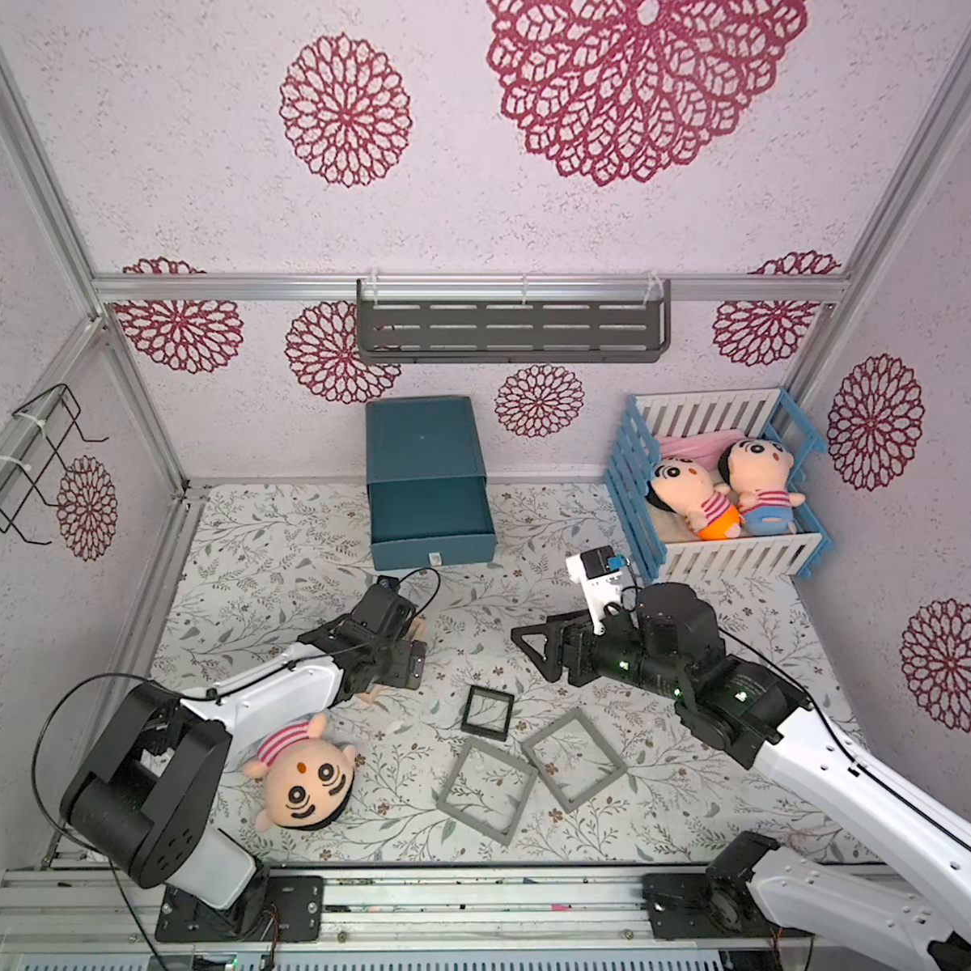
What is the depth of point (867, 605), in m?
0.96
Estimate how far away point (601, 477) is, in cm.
126.9
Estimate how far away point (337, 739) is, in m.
0.90
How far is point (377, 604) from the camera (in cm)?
72.0
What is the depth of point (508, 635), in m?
1.02
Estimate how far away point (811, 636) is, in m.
1.01
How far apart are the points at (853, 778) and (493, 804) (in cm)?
47.9
